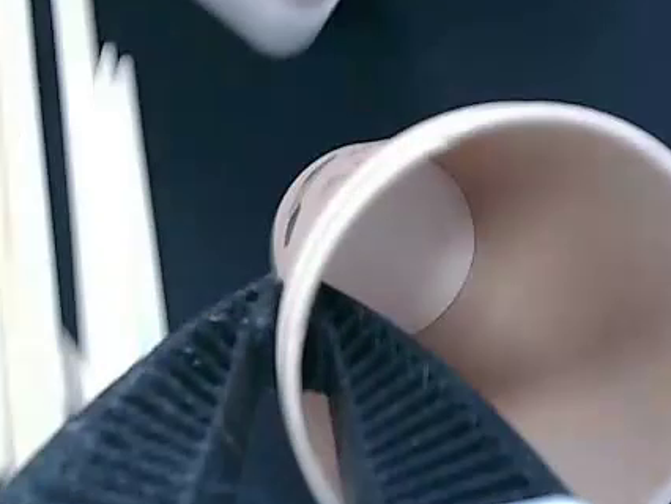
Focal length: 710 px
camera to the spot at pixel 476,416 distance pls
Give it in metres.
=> Estimated at 0.101 metres.
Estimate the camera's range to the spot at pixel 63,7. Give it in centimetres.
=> Maybe 27.6 centimetres.
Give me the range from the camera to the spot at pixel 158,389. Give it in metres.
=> The camera is 0.104 metres from the spot at pixel 158,389.
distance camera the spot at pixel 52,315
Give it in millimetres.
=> 262 millimetres, roughly.
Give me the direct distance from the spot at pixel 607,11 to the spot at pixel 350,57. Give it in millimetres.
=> The distance is about 144 millimetres.
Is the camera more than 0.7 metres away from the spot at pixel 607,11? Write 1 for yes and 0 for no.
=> 0
